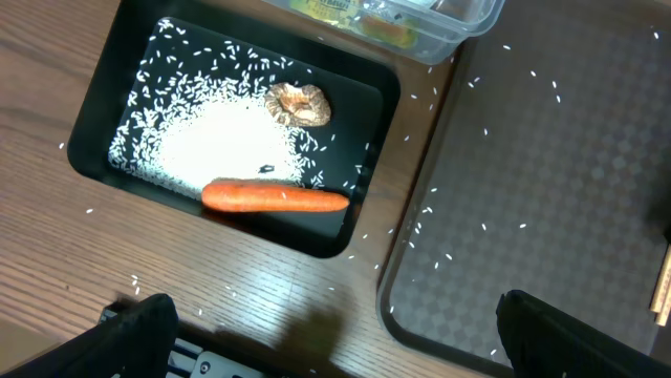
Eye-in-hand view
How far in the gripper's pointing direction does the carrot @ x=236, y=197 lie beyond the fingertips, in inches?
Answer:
Counting only the direction the gripper points, the carrot @ x=236, y=197 is ahead of the jaw tips by 8.3in.
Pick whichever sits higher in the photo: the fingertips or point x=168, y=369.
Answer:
The fingertips are higher in the photo.
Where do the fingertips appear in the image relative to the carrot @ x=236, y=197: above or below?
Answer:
The fingertips appear below the carrot @ x=236, y=197 in the image.
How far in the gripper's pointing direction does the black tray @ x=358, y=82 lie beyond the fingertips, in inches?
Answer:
Counting only the direction the gripper points, the black tray @ x=358, y=82 is ahead of the jaw tips by 11.4in.
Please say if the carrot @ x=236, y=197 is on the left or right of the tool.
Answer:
In this image, the carrot @ x=236, y=197 sits on the gripper's left.
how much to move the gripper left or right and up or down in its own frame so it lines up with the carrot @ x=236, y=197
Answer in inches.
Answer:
The alignment correction needed for the carrot @ x=236, y=197 in the gripper's own frame is 3.7in to the left and 3.0in down.
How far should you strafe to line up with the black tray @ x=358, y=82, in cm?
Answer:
I need to move sideways to line up with the black tray @ x=358, y=82, and the move is 2.0cm to the right.
